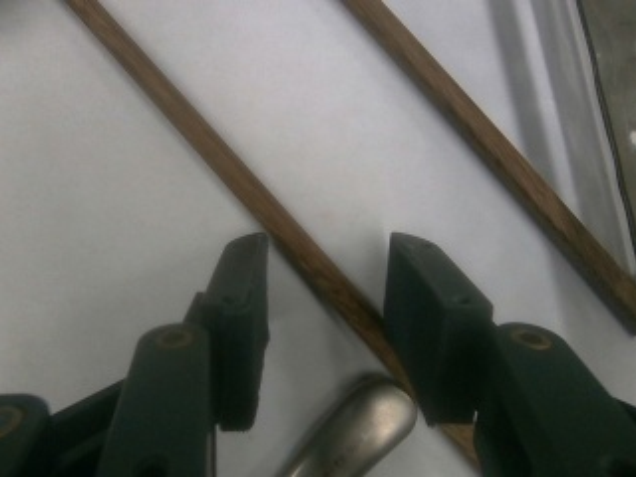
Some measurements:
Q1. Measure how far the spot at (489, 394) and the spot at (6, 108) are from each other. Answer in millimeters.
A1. They're about 119 millimeters apart.

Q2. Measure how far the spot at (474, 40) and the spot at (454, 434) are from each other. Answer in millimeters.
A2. They're about 104 millimeters apart.

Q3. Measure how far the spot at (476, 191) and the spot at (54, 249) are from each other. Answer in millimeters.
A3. They're about 108 millimeters apart.

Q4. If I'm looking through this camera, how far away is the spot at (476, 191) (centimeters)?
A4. Close to 11.7 centimeters.

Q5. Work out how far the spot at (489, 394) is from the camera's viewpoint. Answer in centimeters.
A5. Estimated at 6.6 centimeters.

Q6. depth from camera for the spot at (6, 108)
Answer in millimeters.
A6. Its depth is about 98 millimeters.

